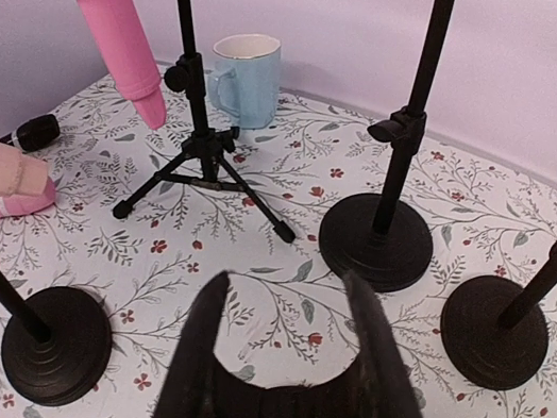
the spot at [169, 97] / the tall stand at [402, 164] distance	41.6 cm
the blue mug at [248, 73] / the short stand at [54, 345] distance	34.1 cm
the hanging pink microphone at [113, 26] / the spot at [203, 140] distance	15.5 cm
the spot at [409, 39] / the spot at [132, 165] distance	40.1 cm
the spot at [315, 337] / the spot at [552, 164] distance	43.4 cm
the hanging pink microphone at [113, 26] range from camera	18.5 cm
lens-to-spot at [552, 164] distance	42.4 cm
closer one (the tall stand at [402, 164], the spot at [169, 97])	The tall stand at [402, 164]
